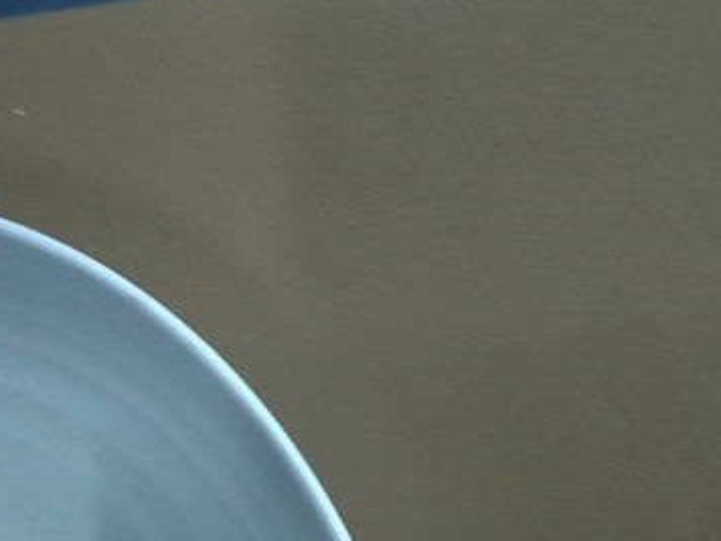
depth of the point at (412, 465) 0.181 meters from the camera.
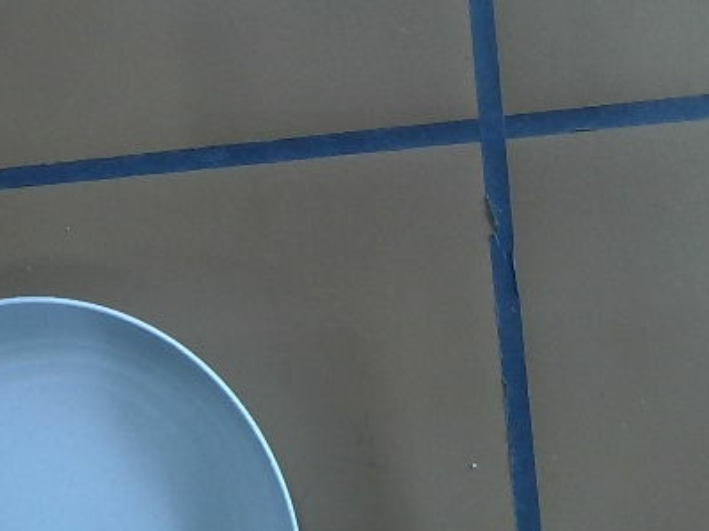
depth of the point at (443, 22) 0.355 meters from the camera.
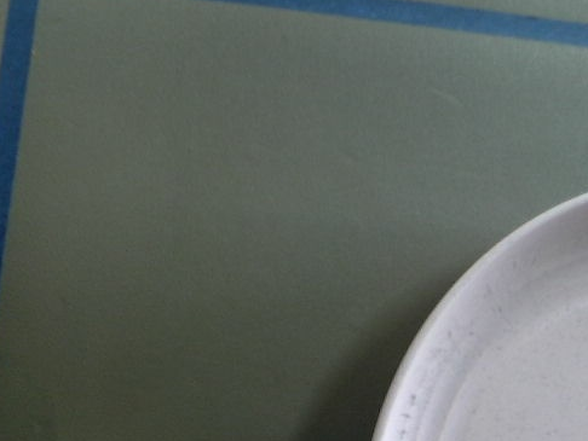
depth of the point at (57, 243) 0.191 meters from the camera.
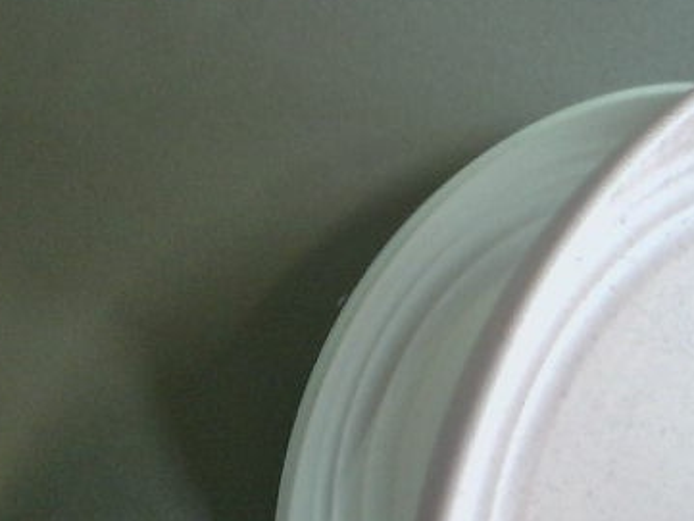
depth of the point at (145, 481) 0.215 meters from the camera.
